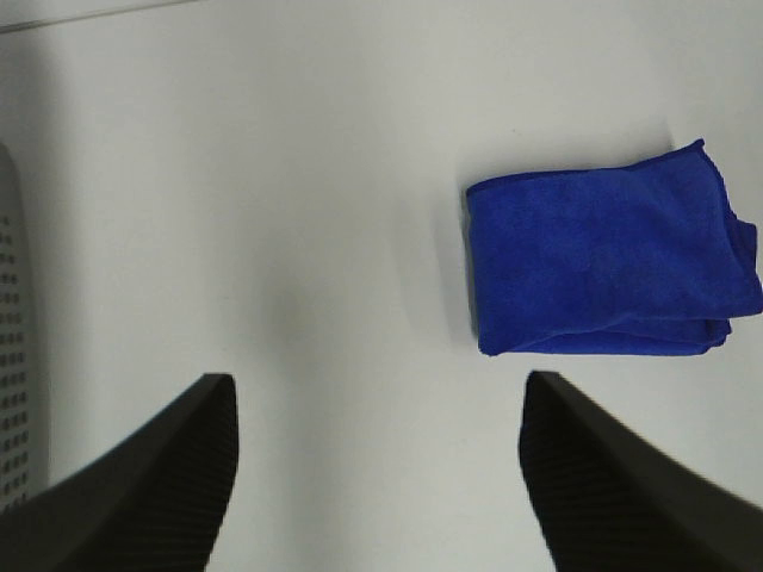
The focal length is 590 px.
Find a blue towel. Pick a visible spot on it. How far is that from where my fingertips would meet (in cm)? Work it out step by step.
Where the fingertips would meet: at (378, 414), depth ≈ 12.1 cm
Blue towel: at (626, 259), depth ≈ 36.7 cm
Ahead = object depth - fingertip depth = 36.7 - 12.1 = 24.6 cm
Right of the fingertips ≈ 15.3 cm
Down from the fingertips ≈ -3.2 cm
Straight-line distance = √(ahead² + right² + down²) = √(24.6² + 15.3² + (-3.2)²) = 29.1 cm
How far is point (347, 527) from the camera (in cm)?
37.4
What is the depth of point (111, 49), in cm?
38.4
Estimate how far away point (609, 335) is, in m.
0.401
